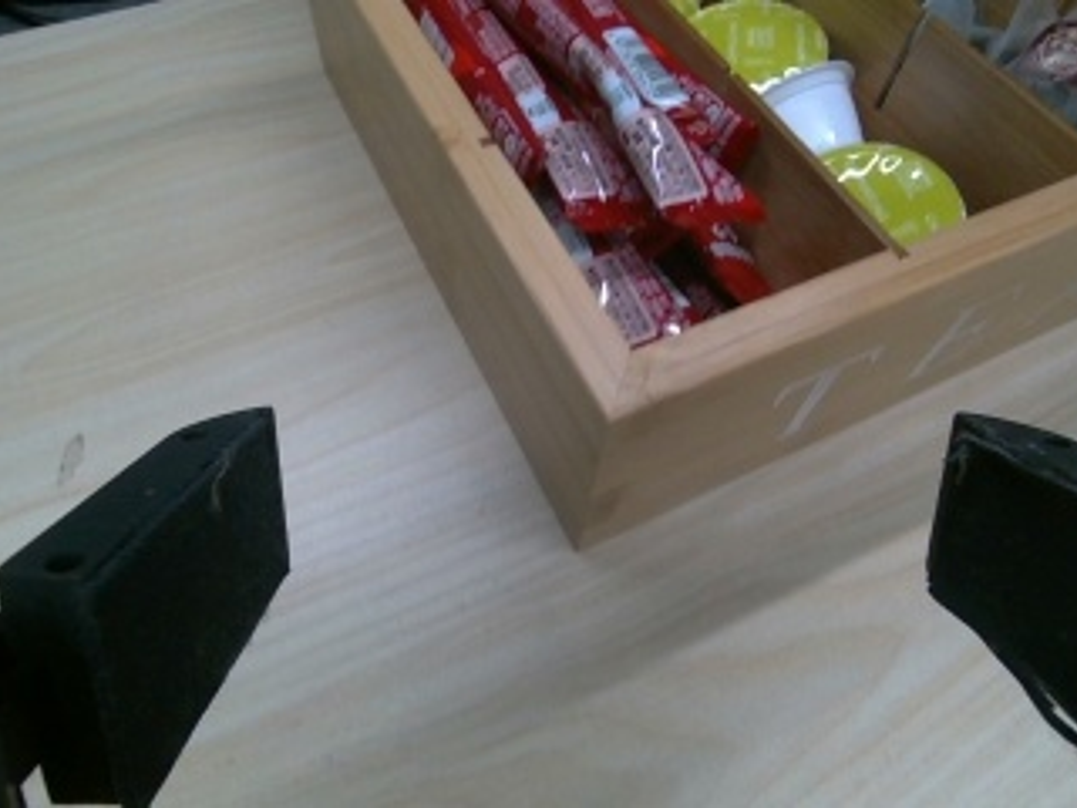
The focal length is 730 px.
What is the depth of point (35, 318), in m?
0.237
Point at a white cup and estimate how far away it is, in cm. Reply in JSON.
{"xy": [812, 99], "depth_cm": 21.9}
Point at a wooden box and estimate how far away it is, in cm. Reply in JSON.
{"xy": [644, 422], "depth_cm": 14.6}
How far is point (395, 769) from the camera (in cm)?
17.3
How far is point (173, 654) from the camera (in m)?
0.071
